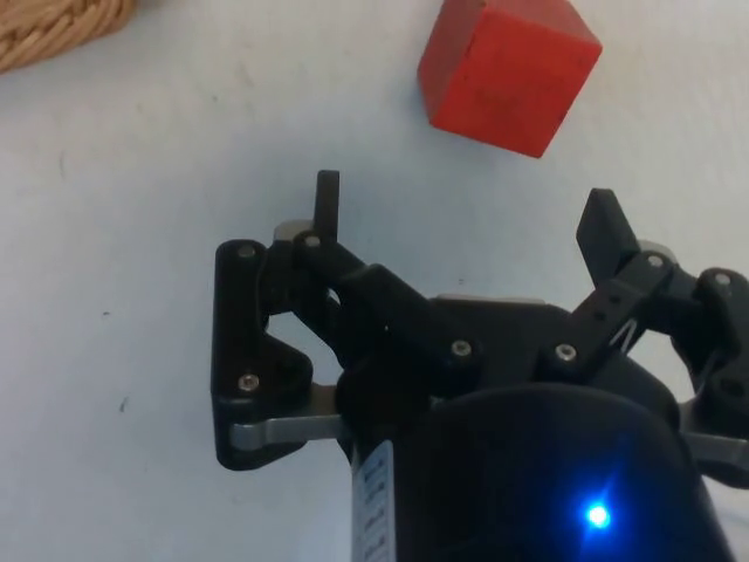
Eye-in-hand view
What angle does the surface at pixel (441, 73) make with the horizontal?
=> about 90°
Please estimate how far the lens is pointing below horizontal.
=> about 49°
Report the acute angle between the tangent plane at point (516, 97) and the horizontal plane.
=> about 3°
